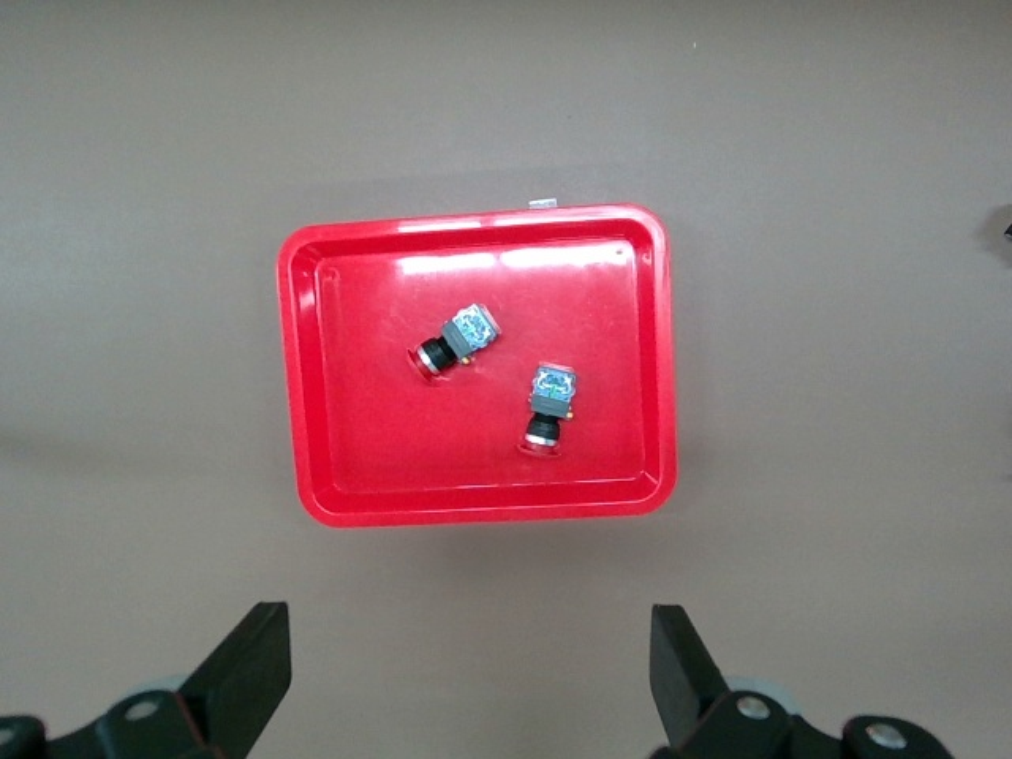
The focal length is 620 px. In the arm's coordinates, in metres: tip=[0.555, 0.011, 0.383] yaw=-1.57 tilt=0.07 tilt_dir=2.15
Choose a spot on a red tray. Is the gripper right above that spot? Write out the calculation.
Red tray: at (399, 446)
Going straight down, the gripper lands at: (526, 399)
Offset right in the picture ~ -0.117 m
Offset up in the picture ~ -0.042 m
Picture right, in the arm's axes = (cos(yaw), sin(yaw)) = (cos(-1.57), sin(-1.57)) = (0.001, -1.000)
Picture up, in the arm's axes = (-sin(yaw), cos(yaw)) = (1.000, 0.001)
Move = offset right * picture right + offset up * picture up = -0.117 * (0.001, -1.000) + (-0.042) * (1.000, 0.001) = (-0.042, 0.117) m
New position = tip + move = (0.555, 0.011) + (-0.042, 0.117) = (0.513, 0.128) m
Length of the move = sqrt((-0.042)**2 + 0.117**2) = 0.124 m
Lined up (within 0.02 m)? 0.124 >= 0.02, so no
